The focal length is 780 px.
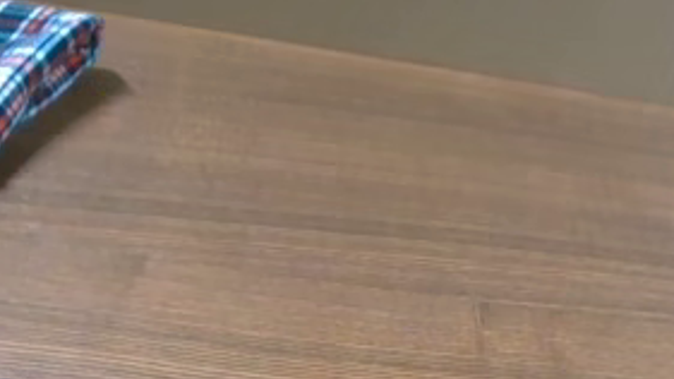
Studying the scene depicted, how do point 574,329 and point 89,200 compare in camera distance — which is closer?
point 574,329

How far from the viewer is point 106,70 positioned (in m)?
0.533

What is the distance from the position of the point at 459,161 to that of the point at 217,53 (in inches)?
7.98

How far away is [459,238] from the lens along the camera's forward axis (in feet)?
1.407

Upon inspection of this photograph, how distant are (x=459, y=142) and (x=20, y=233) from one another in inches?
10.80

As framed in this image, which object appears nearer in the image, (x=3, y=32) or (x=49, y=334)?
(x=49, y=334)

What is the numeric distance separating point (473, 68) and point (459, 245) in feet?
0.787

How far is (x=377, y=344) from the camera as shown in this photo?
354mm

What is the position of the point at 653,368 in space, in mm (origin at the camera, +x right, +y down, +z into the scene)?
(152, 86, 363)

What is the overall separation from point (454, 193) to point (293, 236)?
112 millimetres

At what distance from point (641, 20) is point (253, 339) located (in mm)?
417

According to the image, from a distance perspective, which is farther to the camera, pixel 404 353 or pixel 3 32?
pixel 3 32

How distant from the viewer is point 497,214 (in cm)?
45.5

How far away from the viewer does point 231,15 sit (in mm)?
609

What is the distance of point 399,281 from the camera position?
1.287 ft

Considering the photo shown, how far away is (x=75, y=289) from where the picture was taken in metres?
0.359

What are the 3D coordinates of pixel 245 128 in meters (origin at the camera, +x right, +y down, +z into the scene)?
(-0.056, -0.039, 0.496)

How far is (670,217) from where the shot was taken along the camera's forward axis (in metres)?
0.480

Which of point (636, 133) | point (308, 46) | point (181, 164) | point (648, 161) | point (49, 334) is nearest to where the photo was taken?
point (49, 334)

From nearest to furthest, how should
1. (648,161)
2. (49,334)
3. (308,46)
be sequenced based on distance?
(49,334) < (648,161) < (308,46)

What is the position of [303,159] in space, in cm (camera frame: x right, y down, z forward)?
(-1.9, -1.8, 47.6)

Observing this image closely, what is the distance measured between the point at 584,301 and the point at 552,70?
272 millimetres

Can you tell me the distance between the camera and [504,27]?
0.600m
